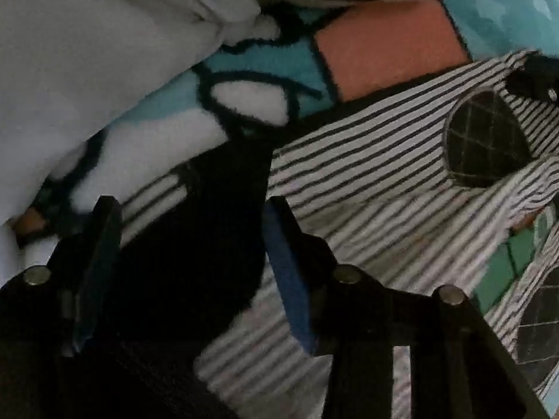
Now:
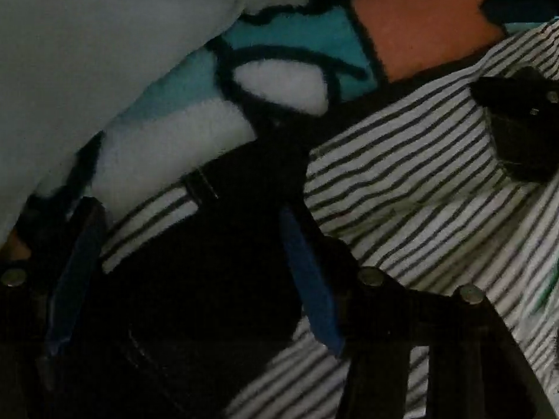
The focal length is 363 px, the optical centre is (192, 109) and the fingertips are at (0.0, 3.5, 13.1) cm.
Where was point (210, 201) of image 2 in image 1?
[197, 188]
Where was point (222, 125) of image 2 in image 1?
[202, 130]
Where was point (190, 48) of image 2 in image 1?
[179, 69]
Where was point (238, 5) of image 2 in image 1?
[219, 37]
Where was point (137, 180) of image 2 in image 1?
[134, 169]
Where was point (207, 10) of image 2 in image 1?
[194, 40]
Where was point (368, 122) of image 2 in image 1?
[323, 131]
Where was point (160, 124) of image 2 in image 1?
[152, 126]
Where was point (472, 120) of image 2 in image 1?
[421, 135]
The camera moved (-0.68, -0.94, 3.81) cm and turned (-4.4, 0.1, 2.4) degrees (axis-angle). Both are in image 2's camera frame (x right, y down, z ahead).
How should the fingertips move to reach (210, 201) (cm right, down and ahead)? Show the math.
Same point in image 1: (197, 188)
Lens distortion: small
Corrected for the turn = (197, 188) rotated by (4.4, -0.1, -2.4) degrees = (199, 159)
Disparity in y = 159 − 201 = -42 px
Pixels from centre = 159 − 109 = 50 px
Depth = (focal length × move down − pixels from centre × move ahead) / disparity = (363 × (-0.94) − 50 × 3.81) / (-42) = (-341.22 − 190.5) / (-42) = -531.72 / (-42) = 12.7 cm
Right of the camera = (x − centre x) × depth / focal length = (210 − 192) × 12.7 / 363 = 0.6 cm
Down from the camera = (y − centre y) × depth / focal length = (201 − 109) × 12.7 / 363 = 3.2 cm
From the fingertips = (right, down, depth) − fingertips = (0.6, 3.2, 12.7) − (0.0, 3.5, 13.1) = (0.6, -0.3, -0.4) cm
Between the fingers? yes
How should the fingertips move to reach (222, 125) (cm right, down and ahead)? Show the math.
Same point in image 1: (202, 130)
Lens distortion: small
Corrected for the turn = (202, 130) rotated by (4.4, -0.1, -2.4) degrees = (202, 102)
Disparity in y = 102 − 125 = -23 px
Pixels from centre = 102 − 109 = -7 px
Depth = (focal length × move down − pixels from centre × move ahead) / disparity = (363 × (-0.94) − (-7) × 3.81) / (-23) = (-341.22 − (-26.67)) / (-23) = -314.55 / (-23) = 13.7 cm
Right of the camera = (x − centre x) × depth / focal length = (222 − 192) × 13.7 / 363 = 1.1 cm
Down from the camera = (y − centre y) × depth / focal length = (125 − 109) × 13.7 / 363 = 0.6 cm
From the fingertips = (right, down, depth) − fingertips = (1.1, 0.6, 13.7) − (0.0, 3.5, 13.1) = (1.1, -2.9, 0.6) cm
Between the fingers? no
